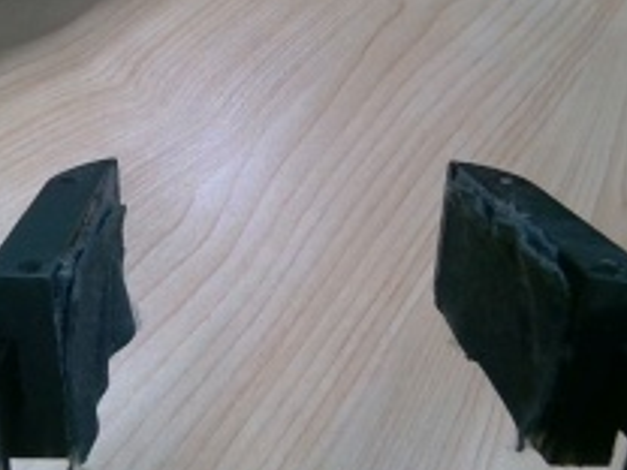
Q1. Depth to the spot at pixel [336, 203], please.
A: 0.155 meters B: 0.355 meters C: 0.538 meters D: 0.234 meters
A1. D

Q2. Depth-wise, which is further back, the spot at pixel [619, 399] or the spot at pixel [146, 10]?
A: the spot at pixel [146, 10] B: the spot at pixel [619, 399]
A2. A

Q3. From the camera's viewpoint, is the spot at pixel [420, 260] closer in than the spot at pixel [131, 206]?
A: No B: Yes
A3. A

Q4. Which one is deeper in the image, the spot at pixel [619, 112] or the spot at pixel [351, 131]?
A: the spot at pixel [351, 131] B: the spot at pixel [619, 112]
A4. B

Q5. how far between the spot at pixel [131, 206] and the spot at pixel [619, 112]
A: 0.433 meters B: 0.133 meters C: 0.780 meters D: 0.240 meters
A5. D

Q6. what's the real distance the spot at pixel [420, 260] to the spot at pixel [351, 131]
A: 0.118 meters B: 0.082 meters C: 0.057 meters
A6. C

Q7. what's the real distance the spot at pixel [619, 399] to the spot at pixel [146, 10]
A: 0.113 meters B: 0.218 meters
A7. B

